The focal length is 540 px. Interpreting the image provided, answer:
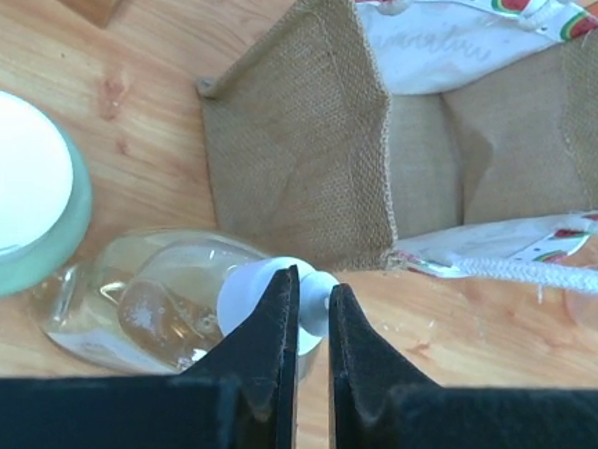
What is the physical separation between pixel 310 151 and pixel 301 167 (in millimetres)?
11

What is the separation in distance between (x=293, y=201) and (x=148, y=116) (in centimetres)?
11.5

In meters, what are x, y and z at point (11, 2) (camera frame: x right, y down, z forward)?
(-0.160, -0.124, 0.304)

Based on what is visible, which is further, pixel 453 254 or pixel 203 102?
pixel 203 102

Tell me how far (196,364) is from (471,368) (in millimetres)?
398

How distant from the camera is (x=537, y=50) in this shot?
1.172ft

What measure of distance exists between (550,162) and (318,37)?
7.70 inches

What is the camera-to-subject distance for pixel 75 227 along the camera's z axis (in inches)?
7.46

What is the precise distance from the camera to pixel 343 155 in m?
0.247

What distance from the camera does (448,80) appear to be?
0.413 m

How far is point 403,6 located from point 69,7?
0.636ft

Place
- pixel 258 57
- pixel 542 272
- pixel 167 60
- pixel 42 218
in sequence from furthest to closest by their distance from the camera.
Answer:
pixel 167 60, pixel 258 57, pixel 542 272, pixel 42 218

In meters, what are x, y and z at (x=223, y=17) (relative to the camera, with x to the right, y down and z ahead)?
(-0.051, -0.141, 0.368)

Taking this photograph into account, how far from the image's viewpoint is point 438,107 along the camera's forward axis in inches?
17.90

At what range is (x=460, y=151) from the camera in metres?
0.440

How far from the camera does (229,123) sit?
13.12 inches

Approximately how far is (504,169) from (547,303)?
0.591 feet

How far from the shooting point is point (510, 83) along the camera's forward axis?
382 mm

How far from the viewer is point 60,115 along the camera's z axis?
0.309 metres

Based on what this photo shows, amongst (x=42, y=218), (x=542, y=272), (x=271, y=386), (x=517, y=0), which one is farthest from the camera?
(x=517, y=0)

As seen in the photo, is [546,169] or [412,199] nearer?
[546,169]

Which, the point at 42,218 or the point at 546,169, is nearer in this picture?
the point at 42,218

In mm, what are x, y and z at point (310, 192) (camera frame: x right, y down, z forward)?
(6, -16, 271)
